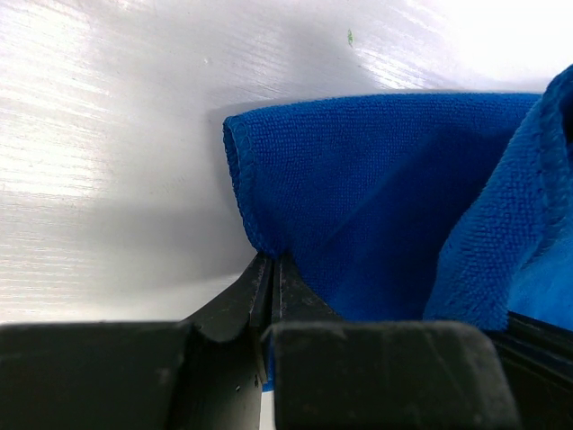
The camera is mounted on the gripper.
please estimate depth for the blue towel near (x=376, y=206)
roughly 13.9 cm
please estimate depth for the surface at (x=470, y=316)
roughly 9.5 cm
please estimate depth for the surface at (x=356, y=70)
roughly 12.5 cm
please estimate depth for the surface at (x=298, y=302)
roughly 9.0 cm
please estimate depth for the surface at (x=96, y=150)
roughly 11.1 cm
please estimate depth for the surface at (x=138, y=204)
roughly 12.2 cm
